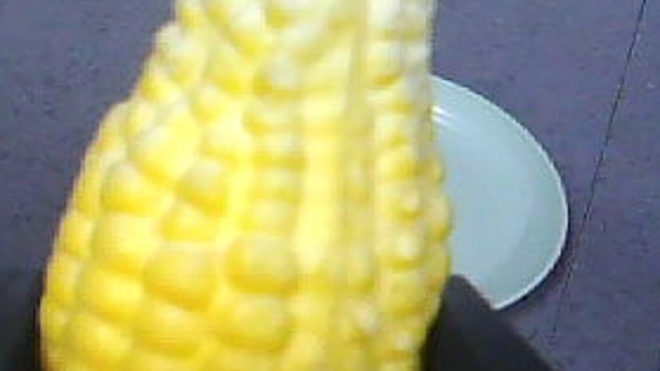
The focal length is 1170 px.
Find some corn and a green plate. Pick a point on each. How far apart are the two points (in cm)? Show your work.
Corn: at (247, 270), depth ≈ 9.1 cm
Green plate: at (505, 185), depth ≈ 70.0 cm
Gap in the image plane ≈ 16.2 cm
Depth gap = 70.0 − 9.1 = 60.9 cm
Straight-line distance = √(gap in the image plane² + depth gap²) = √(16.2² + 60.9²) = 63.0 cm
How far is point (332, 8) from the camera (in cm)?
9.7
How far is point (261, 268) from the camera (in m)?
0.091
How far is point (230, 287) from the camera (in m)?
0.092
